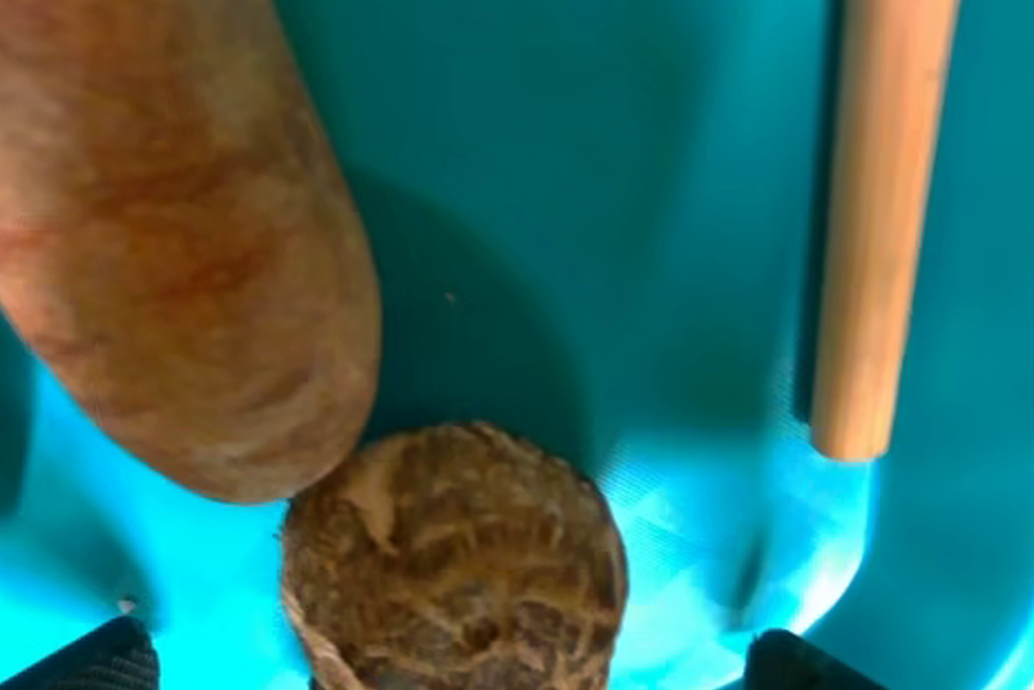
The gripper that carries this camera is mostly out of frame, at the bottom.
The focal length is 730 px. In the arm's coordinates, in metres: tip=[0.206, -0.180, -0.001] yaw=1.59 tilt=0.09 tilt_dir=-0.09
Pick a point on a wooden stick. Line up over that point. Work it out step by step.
Wooden stick: pixel (849, 389)
Where the gripper would land: (447, 621)
Error right in the picture ~ 0.042 m
Error up in the picture ~ 0.040 m
Picture right, in the arm's axes = (cos(yaw), sin(yaw)) = (cos(1.59), sin(1.59)) = (-0.019, 1.000)
Picture up, in the arm's axes = (-sin(yaw), cos(yaw)) = (-1.000, -0.019)
Move = error right * picture right + error up * picture up = 0.042 * (-0.019, 1.000) + 0.040 * (-1.000, -0.019) = (-0.041, 0.041) m
Goal = tip + move = (0.206, -0.180) + (-0.041, 0.041) = (0.165, -0.139) m
Distance to move = sqrt((-0.041)**2 + 0.041**2) = 0.058 m
Lined up already (within 0.02 m)? 0.058 >= 0.02, so no
